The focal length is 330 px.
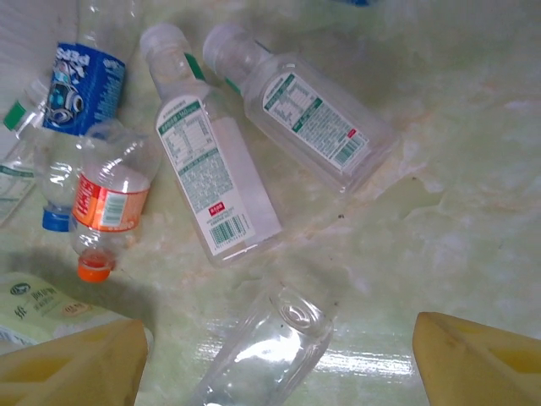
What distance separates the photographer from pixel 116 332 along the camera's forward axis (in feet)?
0.26

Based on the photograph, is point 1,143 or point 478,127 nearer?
point 478,127

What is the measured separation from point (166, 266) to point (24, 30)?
0.838 feet

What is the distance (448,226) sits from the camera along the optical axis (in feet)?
0.79

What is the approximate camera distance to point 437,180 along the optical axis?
0.24m

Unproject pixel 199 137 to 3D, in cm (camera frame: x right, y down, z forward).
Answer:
(-5.3, -4.7, 23.5)

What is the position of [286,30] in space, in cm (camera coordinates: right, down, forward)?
(1.1, -14.7, 27.9)

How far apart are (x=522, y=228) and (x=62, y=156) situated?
1.282 ft

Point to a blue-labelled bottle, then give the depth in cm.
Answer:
(79,84), 28.6 cm

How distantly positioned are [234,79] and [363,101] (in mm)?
102

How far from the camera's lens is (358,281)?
262 mm

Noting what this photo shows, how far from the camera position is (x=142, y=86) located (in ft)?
1.07

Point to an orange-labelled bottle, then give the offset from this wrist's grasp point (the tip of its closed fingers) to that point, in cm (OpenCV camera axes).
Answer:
(106, 199), offset (-14.0, -4.0, 17.9)

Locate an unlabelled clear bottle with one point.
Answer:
(270, 347)

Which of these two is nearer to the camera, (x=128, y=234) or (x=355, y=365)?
(x=355, y=365)

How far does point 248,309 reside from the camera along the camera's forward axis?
294mm

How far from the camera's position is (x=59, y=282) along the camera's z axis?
368mm

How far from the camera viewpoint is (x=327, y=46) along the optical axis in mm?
267

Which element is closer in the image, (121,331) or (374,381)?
(121,331)

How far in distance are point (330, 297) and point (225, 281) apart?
9.6 cm
